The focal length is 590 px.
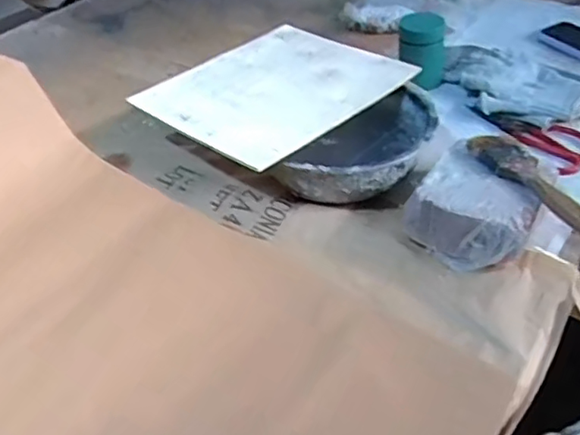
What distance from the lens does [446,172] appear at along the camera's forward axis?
0.610 metres

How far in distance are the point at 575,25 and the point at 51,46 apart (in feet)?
2.999

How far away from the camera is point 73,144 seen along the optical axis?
2.002 ft

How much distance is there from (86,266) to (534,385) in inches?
15.55

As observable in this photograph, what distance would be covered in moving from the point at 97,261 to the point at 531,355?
387mm

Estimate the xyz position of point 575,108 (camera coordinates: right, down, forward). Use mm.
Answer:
(363, -138, 752)

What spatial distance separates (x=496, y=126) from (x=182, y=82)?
1.366 feet

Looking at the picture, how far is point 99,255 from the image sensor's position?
531 millimetres

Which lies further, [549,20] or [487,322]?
[549,20]

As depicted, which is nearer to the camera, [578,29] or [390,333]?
[390,333]

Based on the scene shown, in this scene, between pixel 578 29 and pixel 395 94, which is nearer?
pixel 395 94

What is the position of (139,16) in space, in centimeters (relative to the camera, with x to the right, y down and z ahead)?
(-27.2, -36.5, 107.9)

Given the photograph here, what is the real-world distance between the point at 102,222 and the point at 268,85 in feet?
1.003

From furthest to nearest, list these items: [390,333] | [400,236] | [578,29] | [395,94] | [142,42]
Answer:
[142,42] > [578,29] > [395,94] > [400,236] > [390,333]

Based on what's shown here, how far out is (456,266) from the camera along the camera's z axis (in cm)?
58.6

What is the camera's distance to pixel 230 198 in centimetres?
69.4

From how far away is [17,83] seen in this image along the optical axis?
59.3 centimetres

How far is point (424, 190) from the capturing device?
582 mm

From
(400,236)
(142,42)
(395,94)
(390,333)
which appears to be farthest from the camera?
(142,42)

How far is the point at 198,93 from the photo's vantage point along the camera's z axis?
74.7cm

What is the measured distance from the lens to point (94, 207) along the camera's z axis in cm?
54.2

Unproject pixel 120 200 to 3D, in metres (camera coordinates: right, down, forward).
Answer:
(-0.155, -0.016, 0.546)

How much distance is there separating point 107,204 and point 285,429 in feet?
0.840
